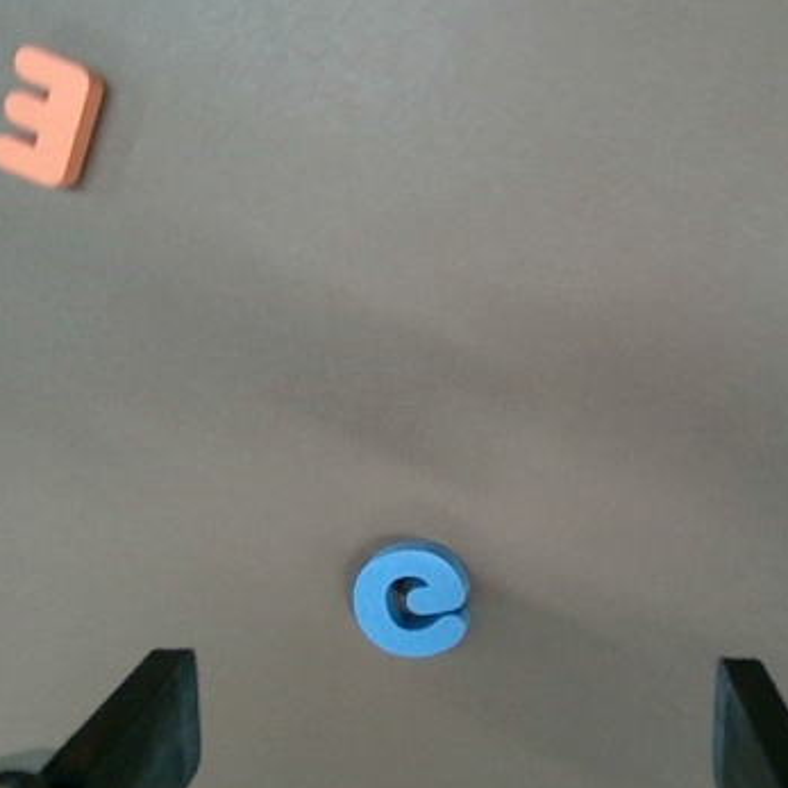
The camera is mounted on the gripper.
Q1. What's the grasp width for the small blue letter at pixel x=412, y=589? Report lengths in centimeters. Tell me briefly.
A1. About 3.1 cm.

